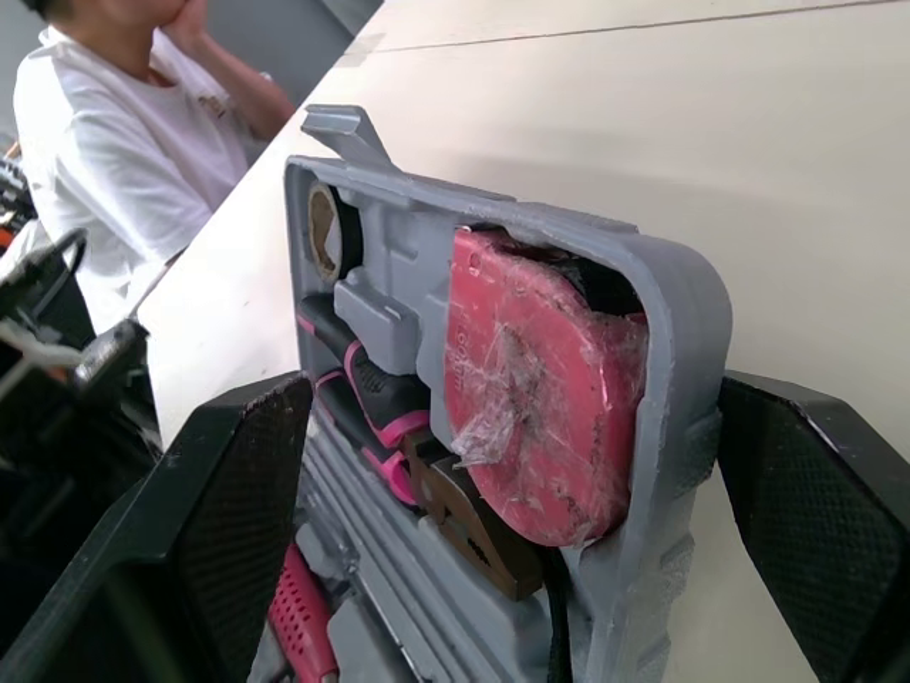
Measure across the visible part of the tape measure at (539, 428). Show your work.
True span: about 5.1 cm
Endpoints: (531, 540), (553, 263)
Span in pixels = sqrt((553 - 531)^2 + (540 - 263)^2) = 278 px
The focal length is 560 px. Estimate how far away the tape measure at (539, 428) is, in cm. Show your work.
Distance from the camera = focal length * true span / span in pixels = 560 * 5.1 / 278 = 10.3 cm
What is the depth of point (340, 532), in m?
0.215
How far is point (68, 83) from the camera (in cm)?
81.2
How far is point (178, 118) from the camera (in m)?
0.884
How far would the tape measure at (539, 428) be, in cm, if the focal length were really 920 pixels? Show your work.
Distance from the camera = focal length * true span / span in pixels = 920 * 5.1 / 278 = 16.9 cm
